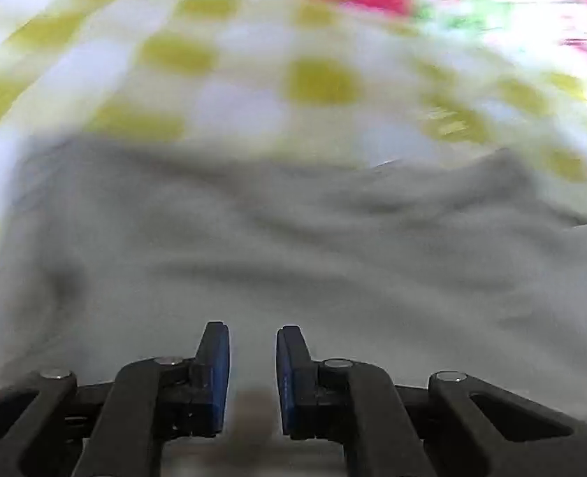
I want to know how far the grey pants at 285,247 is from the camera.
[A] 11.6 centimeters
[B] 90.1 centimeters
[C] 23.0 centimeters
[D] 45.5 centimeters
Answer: C
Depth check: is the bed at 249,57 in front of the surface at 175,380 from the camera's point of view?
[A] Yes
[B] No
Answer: B
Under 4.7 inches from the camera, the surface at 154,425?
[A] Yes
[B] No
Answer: A
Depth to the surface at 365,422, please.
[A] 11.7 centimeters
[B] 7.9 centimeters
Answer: B
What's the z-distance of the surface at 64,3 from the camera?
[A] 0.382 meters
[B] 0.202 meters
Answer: A
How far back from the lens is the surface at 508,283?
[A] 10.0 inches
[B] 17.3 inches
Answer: A
